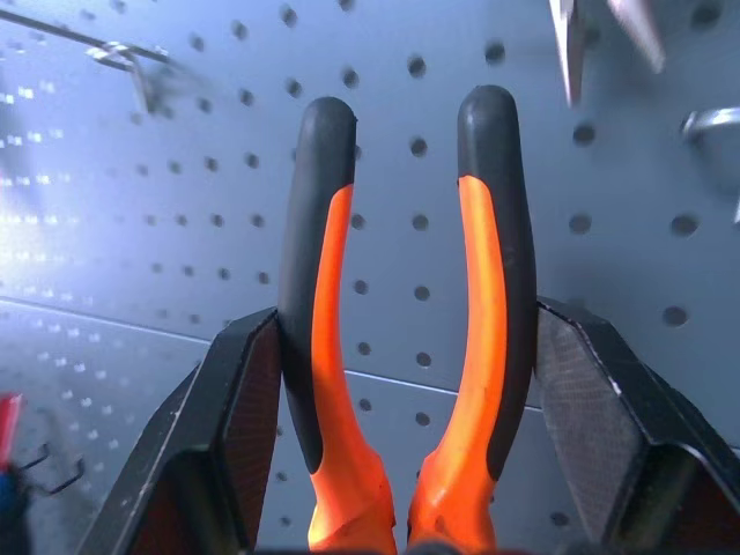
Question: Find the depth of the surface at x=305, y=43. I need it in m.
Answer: 0.162

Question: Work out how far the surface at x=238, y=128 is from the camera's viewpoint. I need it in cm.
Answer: 18.4

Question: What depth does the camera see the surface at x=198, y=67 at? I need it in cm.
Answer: 18.6

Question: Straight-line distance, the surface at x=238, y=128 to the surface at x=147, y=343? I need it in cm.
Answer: 13.7

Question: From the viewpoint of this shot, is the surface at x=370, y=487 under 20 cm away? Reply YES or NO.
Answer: YES

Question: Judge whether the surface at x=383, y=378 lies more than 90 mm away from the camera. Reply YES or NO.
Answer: YES

